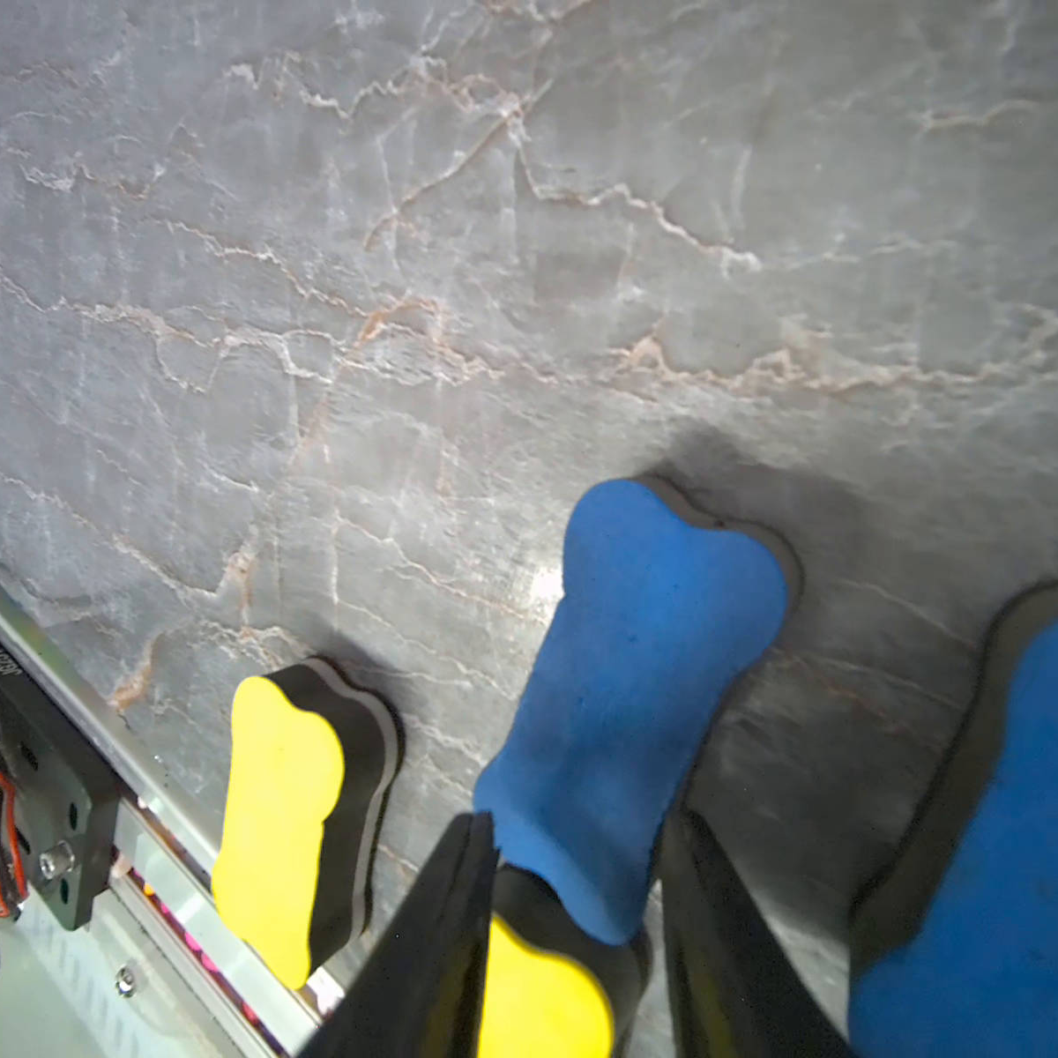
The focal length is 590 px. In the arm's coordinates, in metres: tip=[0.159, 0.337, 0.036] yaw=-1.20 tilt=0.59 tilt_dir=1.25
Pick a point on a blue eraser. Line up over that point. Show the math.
Blue eraser: at (636, 641)
Spot straight below the gripper: (574, 853)
Offset right in the picture ≈ 0.009 m
Offset up in the picture ≈ 0.033 m
Picture right, in the arm's axes = (cos(yaw), sin(yaw)) = (cos(-1.20), sin(-1.20)) = (0.362, -0.932)
Picture up, in the arm's axes = (-sin(yaw), cos(yaw)) = (0.932, 0.362)
Move = offset right × picture right + offset up × picture up = 0.009 × (0.362, -0.932) + 0.033 × (0.932, 0.362) = (0.034, 0.004) m
New position = tip + move = (0.159, 0.337) + (0.034, 0.004) = (0.193, 0.341) m
Length of the move = √(0.034² + 0.004²) = 0.034 m
Lined up to begin with (within 0.02 m)? 0.034 ≥ 0.02, so no
